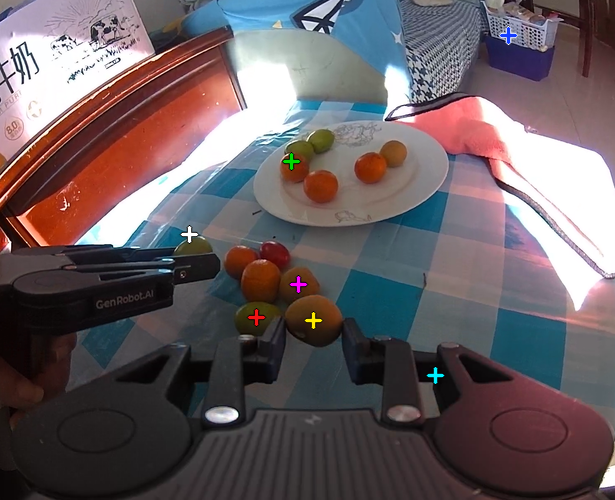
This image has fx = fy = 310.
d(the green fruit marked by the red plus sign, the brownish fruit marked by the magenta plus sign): 3.7 cm.
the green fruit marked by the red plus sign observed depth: 19.9 cm.
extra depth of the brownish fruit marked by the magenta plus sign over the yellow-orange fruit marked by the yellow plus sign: 7.5 cm.
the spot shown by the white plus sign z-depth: 32.1 cm.
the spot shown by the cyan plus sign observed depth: 8.3 cm.
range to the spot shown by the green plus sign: 31.4 cm.
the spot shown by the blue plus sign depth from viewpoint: 108.5 cm.
